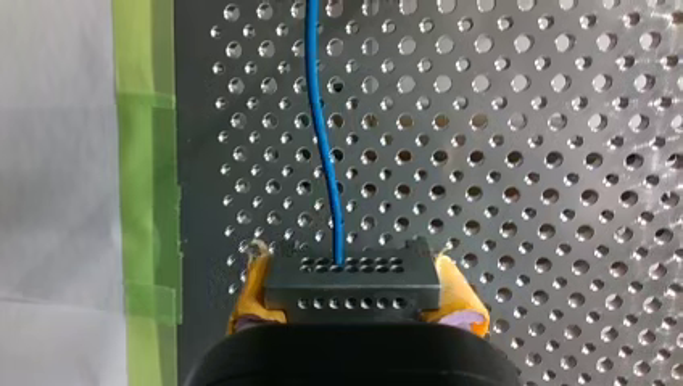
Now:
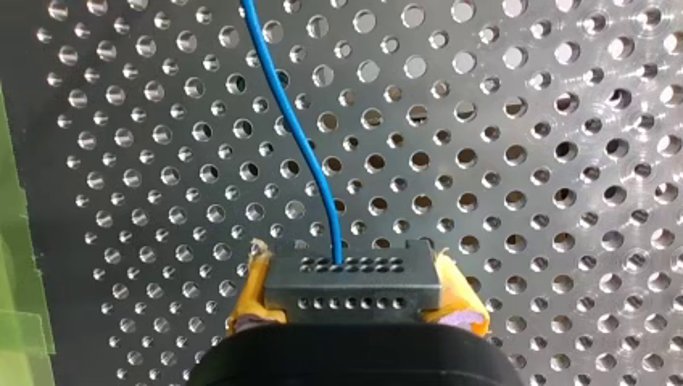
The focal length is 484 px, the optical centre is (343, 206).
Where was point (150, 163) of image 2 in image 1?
[290, 176]
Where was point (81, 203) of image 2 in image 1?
[226, 202]
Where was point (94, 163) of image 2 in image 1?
[243, 171]
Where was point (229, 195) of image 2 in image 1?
[351, 207]
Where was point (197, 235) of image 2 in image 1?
[319, 237]
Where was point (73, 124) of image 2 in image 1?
[231, 140]
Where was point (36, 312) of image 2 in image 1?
[171, 287]
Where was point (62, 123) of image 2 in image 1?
[221, 137]
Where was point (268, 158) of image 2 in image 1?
[388, 181]
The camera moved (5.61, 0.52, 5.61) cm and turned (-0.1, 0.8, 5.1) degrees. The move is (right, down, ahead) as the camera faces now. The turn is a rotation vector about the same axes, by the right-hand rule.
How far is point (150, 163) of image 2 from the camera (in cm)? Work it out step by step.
Same point in image 1: (290, 176)
Lens distortion: small
Without the rotation = (290, 176) rotated by (0.1, -0.8, -5.1) degrees = (281, 180)
Parallax in x = 281 − 150 = 131 px
Pixels from centre = 281 − 343 = -62 px
Depth = (focal length × move right − pixels from centre × move ahead) ÷ parallax = (484 × 5.61 − (-62) × 5.61) ÷ 131 = (2715.24 − (-347.82)) ÷ 131 = 3063.06 ÷ 131 = 23.4 cm
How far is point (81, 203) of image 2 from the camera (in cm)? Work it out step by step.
Same point in image 1: (226, 202)
Lens distortion: small
Without the rotation = (226, 202) rotated by (0.1, -0.8, -5.1) degrees = (219, 212)
Parallax in x = 219 − 81 = 138 px
Pixels from centre = 219 − 343 = -124 px
Depth = (focal length × move right − pixels from centre × move ahead) ÷ parallax = (484 × 5.61 − (-124) × 5.61) ÷ 138 = (2715.24 − (-695.64)) ÷ 138 = 3410.88 ÷ 138 = 24.7 cm
